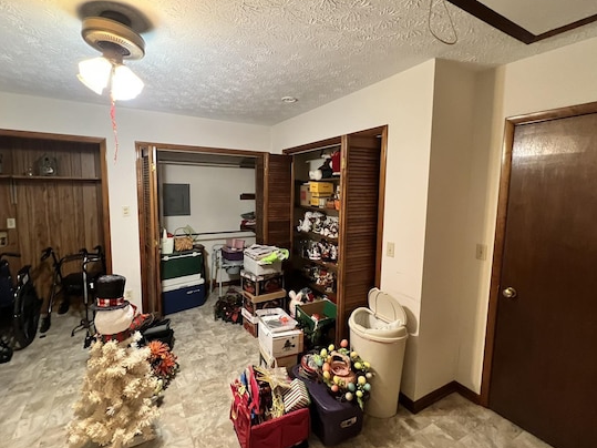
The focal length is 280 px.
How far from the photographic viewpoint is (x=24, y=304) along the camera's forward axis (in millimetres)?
2648

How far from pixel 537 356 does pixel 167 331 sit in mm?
2896

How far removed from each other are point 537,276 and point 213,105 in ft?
9.79

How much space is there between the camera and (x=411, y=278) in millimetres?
2065

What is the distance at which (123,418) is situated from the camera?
1.51 metres

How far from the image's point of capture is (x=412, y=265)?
2053 millimetres

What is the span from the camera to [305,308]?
269 cm

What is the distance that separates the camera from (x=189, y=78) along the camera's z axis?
2115mm

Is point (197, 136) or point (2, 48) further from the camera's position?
point (197, 136)

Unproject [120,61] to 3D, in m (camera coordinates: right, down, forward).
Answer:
(-0.96, -0.87, 1.46)

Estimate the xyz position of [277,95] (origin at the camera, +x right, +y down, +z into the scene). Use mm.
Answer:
(-203, -1168, 2576)

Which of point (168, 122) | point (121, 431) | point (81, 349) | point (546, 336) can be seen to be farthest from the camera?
point (168, 122)

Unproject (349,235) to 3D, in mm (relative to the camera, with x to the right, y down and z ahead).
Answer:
(408, 93, 2372)

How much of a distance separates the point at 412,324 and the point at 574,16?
1.89 m

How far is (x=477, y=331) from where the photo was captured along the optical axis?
7.26ft

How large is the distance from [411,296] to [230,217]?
319cm

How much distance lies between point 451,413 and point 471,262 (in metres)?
1.08

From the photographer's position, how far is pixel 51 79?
2.11m

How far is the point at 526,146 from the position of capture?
1923mm

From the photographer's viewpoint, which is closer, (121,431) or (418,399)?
(121,431)

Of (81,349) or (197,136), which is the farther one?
(197,136)

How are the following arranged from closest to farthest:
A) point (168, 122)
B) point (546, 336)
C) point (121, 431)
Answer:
point (121, 431) → point (546, 336) → point (168, 122)

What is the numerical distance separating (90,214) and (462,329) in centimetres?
423
